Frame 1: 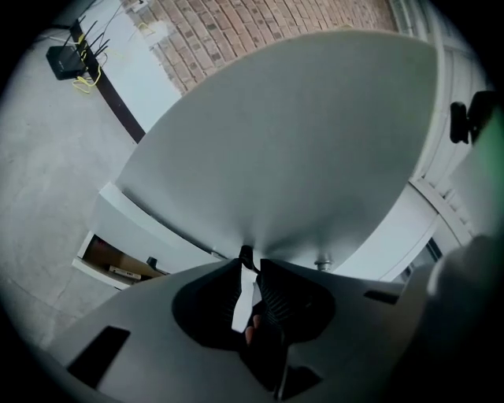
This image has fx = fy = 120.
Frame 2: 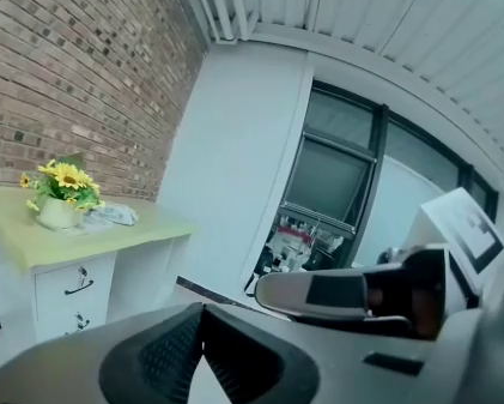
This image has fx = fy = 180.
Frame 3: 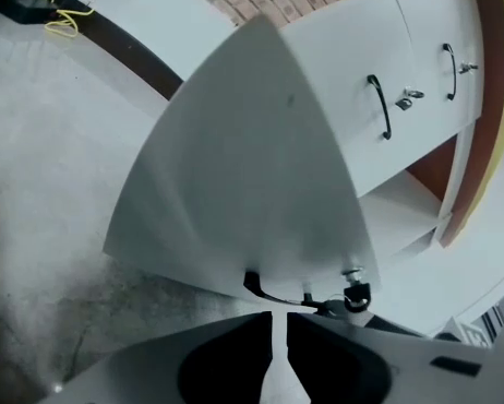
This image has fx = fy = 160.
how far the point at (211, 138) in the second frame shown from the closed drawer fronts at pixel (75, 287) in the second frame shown 157.0 cm
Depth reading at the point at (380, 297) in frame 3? 82.9 cm
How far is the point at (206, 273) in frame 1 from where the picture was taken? 6.5 cm
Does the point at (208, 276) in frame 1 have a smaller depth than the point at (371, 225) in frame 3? Yes
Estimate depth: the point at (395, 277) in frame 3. 83.2 cm
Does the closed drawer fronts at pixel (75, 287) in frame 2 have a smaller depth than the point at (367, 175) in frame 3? No
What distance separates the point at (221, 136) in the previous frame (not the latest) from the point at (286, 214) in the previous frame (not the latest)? 98.2 cm
